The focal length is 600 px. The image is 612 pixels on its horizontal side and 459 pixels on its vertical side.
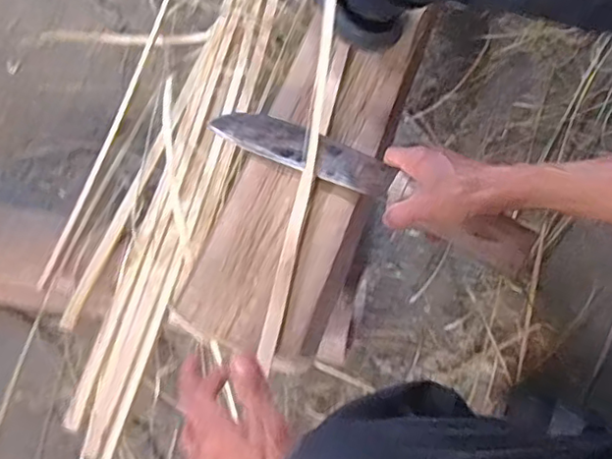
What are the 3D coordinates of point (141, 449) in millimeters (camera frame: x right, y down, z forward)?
(-158, 214, 629)

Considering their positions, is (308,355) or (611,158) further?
(308,355)

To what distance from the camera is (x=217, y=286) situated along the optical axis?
0.522 metres

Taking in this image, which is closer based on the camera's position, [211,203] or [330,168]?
[330,168]

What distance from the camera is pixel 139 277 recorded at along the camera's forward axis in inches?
22.25

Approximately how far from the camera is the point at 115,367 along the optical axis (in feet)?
1.789

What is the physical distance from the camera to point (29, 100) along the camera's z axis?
765 mm

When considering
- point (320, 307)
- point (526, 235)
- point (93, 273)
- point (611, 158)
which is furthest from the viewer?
point (93, 273)

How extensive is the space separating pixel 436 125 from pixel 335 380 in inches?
12.16

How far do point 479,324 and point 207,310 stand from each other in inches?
11.19

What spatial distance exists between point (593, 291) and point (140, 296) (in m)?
0.454

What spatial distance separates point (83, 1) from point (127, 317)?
462 mm

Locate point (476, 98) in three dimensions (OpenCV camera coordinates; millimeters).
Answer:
(205, -156, 686)

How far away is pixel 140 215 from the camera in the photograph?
0.591 meters

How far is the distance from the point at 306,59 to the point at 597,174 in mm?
301

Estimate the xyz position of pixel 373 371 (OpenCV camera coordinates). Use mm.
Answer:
(72, 145, 626)

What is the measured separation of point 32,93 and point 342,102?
415 millimetres

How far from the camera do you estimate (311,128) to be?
0.543 metres

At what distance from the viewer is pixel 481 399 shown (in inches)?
23.66

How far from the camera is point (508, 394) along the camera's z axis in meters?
0.596

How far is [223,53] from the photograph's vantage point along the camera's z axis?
0.659 metres

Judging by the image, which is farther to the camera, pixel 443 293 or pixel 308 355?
pixel 443 293

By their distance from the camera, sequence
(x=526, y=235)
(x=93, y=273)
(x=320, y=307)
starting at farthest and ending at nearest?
(x=93, y=273), (x=320, y=307), (x=526, y=235)
